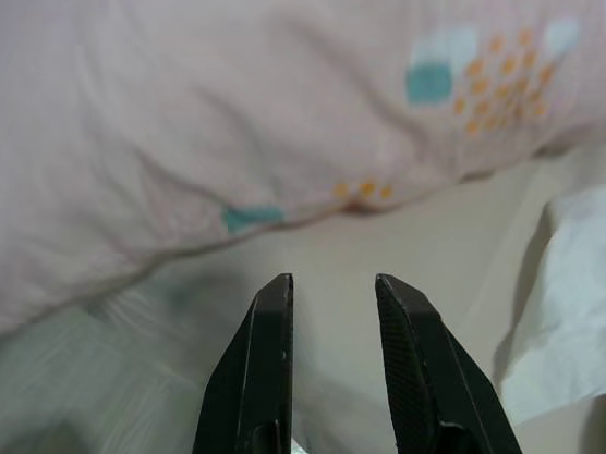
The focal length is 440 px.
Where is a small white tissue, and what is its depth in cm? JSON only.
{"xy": [579, 345], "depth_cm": 26.9}
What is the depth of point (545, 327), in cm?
27.6
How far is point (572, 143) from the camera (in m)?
0.288
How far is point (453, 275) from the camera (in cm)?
29.5
